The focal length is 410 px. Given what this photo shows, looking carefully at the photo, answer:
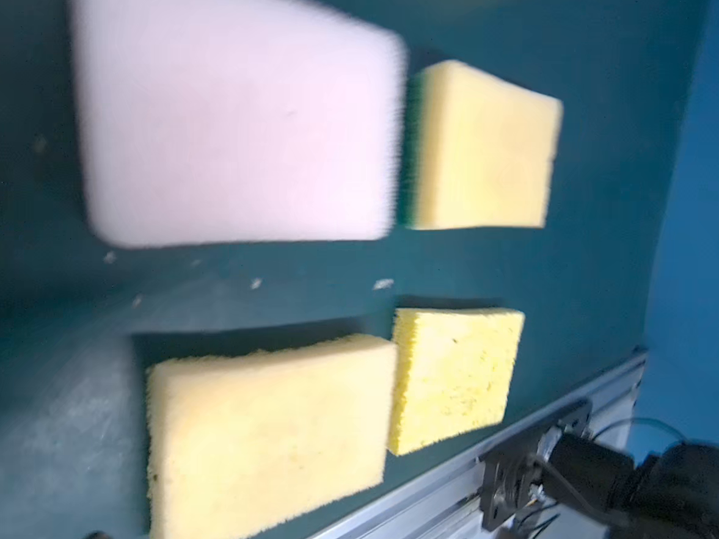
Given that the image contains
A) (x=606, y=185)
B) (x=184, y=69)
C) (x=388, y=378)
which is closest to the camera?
(x=184, y=69)

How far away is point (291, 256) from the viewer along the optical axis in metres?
0.172

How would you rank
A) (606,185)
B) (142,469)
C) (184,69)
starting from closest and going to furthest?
(184,69) < (142,469) < (606,185)

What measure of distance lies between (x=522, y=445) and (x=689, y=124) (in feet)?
1.337

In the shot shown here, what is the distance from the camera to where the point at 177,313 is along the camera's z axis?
0.460ft

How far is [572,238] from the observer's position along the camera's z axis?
14.62 inches

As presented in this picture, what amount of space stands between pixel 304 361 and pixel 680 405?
0.606 m

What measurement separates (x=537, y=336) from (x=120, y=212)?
33.8cm

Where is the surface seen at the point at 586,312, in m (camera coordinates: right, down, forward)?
(0.213, 0.042, 0.429)

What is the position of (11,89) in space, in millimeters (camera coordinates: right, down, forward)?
(-92, -45, 99)

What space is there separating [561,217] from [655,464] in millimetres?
189

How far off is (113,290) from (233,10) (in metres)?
0.087

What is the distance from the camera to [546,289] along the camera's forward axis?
354 mm

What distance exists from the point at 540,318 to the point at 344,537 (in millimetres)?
227

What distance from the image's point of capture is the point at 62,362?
0.115m

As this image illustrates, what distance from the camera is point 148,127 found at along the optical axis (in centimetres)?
10.4

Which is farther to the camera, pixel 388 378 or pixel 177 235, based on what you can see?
pixel 388 378

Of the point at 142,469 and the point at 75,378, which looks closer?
the point at 75,378

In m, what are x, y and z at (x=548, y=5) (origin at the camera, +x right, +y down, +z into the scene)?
(0.111, -0.148, 0.281)

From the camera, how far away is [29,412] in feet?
0.361

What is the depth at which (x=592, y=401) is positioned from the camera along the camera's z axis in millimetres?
477

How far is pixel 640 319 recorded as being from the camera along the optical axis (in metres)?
0.566

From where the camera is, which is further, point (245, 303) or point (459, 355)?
point (459, 355)
